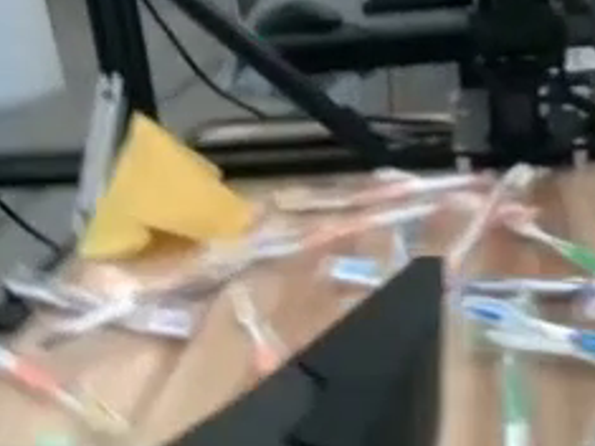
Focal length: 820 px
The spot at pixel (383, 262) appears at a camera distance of 23.2 inches.
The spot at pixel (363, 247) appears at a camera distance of 24.3 inches.
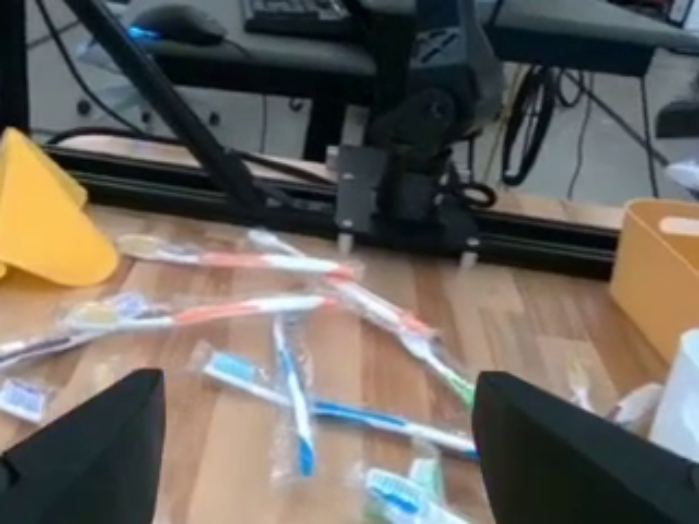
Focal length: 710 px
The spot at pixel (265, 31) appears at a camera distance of 40.0 inches.
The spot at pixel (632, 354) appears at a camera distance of 21.6 inches.
